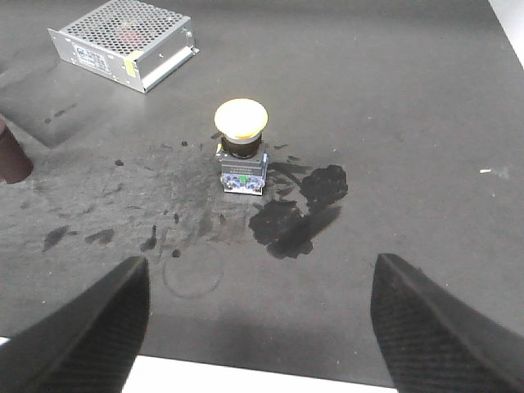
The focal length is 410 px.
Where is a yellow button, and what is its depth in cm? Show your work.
Location: (241, 118)
Endpoints: (214, 118), (267, 118)
Apparent span = 267 - 214 = 53 px
True span: about 3.8 cm
Distance from the camera = focal length * true span / apparent span = 410 * 3.8 / 53 = 29.4 cm
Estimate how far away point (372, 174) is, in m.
0.36
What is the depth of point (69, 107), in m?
0.42
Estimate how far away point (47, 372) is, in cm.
6.4
